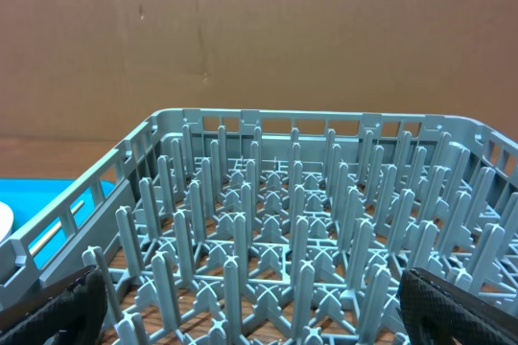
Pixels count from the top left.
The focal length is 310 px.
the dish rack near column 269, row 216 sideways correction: Right 1.9 cm.
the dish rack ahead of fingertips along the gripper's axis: 25.1 cm.
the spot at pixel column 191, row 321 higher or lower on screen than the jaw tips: Lower.
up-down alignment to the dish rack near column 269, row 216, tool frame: Down 13.6 cm.
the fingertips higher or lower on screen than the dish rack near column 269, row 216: Lower.
